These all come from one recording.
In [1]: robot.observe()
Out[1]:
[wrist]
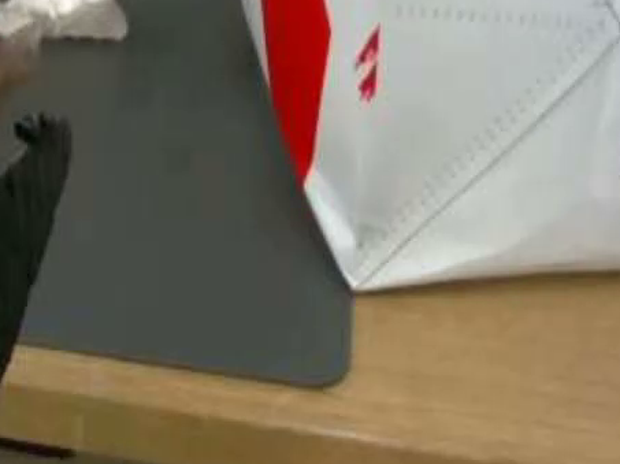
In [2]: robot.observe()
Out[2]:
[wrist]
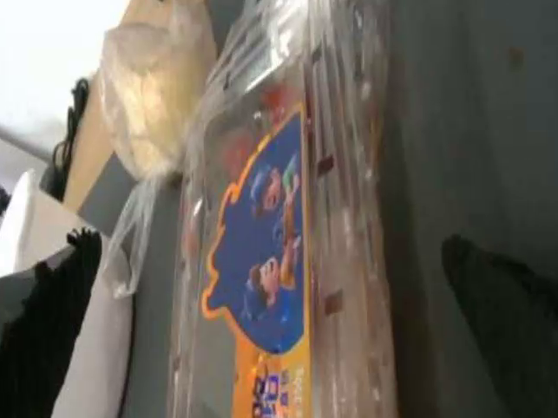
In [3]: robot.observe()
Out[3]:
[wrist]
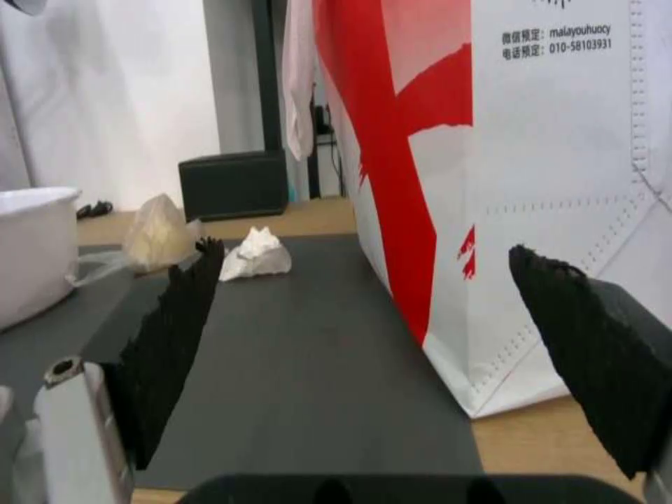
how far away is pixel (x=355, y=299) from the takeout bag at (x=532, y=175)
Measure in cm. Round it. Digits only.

20

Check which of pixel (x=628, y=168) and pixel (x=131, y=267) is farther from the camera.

pixel (x=131, y=267)

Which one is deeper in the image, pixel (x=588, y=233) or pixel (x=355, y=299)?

pixel (x=355, y=299)

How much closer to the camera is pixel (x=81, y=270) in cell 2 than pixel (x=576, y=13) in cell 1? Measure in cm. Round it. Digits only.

16

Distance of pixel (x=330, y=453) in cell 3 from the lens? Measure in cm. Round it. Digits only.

20

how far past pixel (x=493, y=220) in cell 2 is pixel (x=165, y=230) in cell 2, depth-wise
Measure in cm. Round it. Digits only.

17

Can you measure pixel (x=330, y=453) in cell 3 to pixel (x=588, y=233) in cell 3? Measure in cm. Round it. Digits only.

18

